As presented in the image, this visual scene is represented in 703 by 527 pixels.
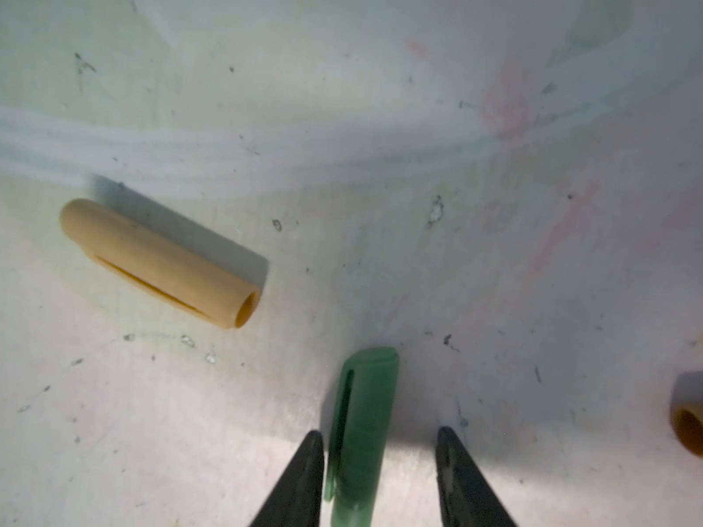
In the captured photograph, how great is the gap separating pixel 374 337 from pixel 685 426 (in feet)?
0.31

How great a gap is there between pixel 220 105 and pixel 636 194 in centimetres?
11.8

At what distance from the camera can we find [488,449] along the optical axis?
0.09 m

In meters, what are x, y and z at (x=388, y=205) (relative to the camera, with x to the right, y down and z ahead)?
(0.011, -0.015, 0.086)

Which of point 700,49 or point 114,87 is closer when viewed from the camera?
point 700,49

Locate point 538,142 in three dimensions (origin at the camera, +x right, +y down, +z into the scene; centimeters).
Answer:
(5.1, -3.0, 7.7)

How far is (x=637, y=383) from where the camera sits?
0.08 metres

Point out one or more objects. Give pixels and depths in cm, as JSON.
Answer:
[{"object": "stubby green cap", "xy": [366, 401], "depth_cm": 8.7}]

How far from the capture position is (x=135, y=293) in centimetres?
10.3

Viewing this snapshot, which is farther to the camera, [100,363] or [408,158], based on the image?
[100,363]

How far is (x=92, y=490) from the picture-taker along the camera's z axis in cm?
11.6

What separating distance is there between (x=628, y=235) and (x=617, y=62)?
0.04 metres

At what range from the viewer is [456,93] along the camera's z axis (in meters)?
0.08

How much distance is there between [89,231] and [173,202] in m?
0.02

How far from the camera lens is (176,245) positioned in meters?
0.09

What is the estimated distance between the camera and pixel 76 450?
11.5 centimetres

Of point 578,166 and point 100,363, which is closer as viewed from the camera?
point 578,166

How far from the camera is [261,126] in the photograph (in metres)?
0.09
